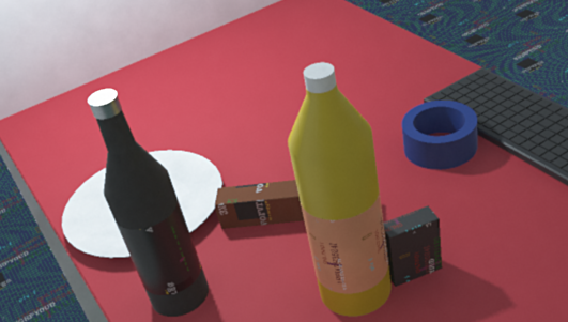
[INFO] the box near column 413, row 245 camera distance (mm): 851
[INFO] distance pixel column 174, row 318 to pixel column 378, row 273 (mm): 265
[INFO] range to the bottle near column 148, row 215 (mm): 811
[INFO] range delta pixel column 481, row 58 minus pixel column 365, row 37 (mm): 1352
